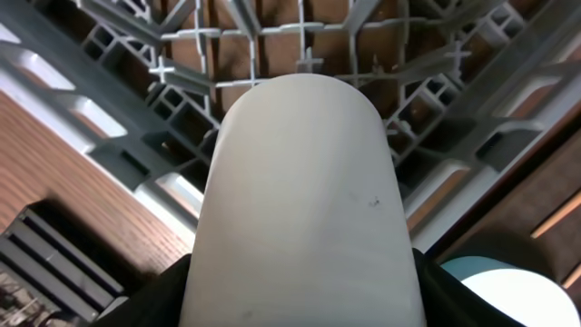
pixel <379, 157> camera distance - 9 cm
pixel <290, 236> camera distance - 7 cm
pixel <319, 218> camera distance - 7 cm
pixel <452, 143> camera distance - 20 cm
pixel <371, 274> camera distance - 7 cm
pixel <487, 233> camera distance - 25 cm
